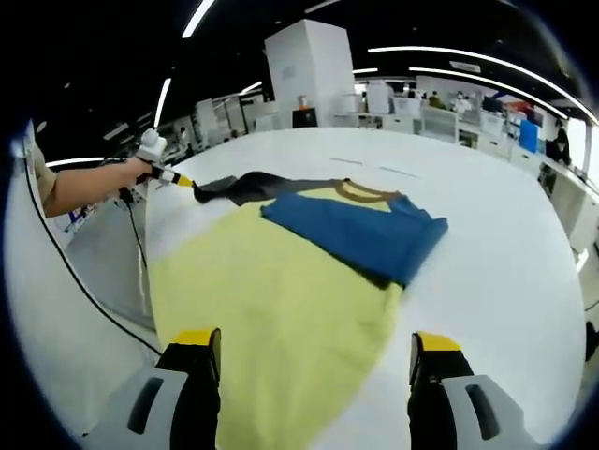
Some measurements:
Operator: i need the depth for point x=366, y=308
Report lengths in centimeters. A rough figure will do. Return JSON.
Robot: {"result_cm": 18}
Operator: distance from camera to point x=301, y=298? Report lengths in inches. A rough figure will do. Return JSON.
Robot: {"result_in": 8}
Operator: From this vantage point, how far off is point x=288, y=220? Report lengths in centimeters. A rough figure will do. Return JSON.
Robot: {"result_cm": 32}
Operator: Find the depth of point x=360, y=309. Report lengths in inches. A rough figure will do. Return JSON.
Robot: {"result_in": 7}
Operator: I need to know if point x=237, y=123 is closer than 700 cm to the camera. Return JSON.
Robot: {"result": true}
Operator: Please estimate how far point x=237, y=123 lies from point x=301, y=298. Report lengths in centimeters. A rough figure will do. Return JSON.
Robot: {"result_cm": 620}
